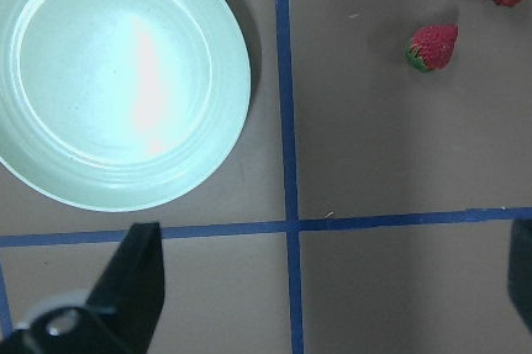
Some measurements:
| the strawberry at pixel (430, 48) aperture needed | 3 cm |
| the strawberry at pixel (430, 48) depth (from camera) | 40 cm |
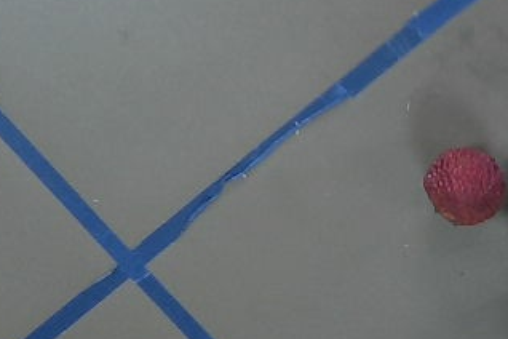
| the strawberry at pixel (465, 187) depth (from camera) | 29 cm |
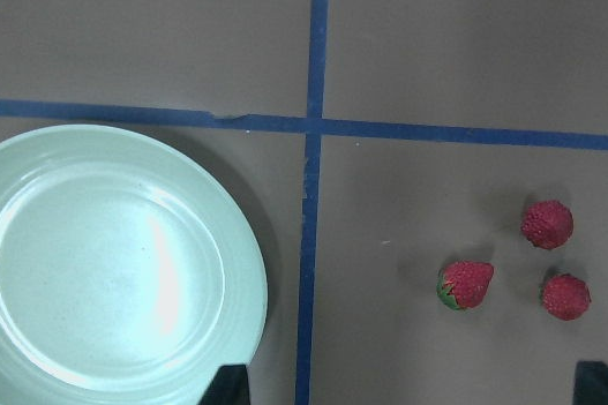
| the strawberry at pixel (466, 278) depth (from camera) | 35 cm |
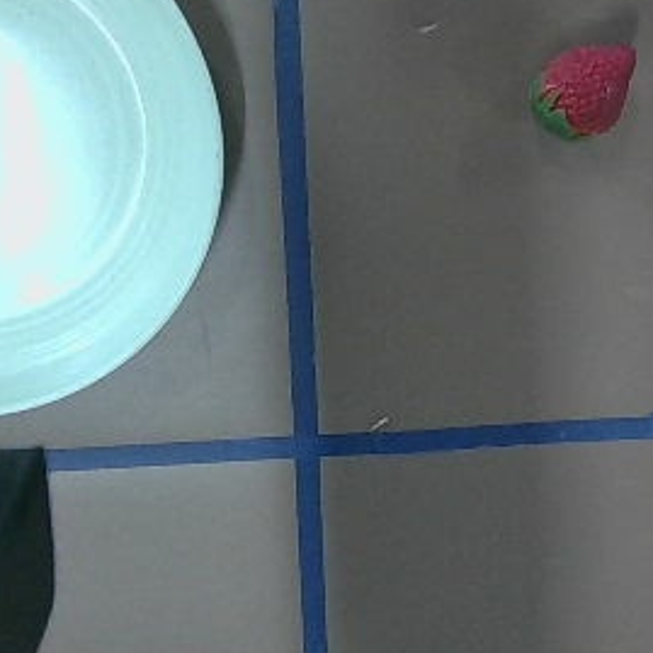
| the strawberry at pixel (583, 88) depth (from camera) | 39 cm |
